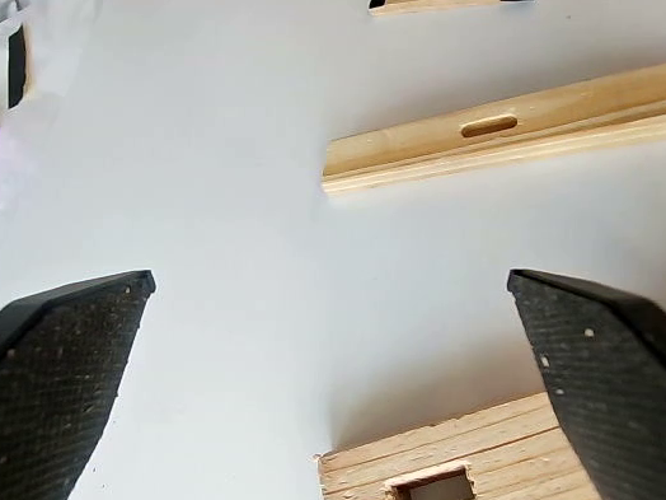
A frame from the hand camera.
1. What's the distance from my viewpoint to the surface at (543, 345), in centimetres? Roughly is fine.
9
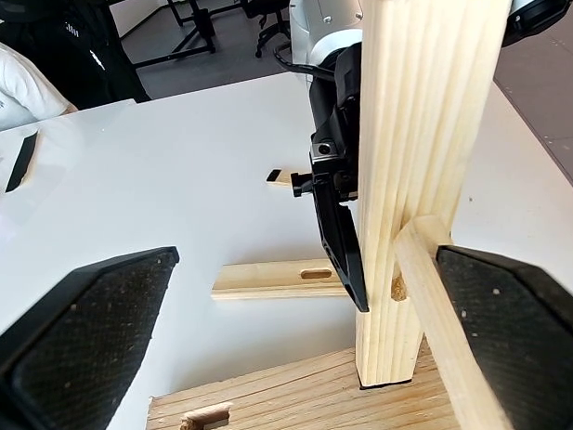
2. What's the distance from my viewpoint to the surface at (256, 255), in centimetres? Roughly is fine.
32
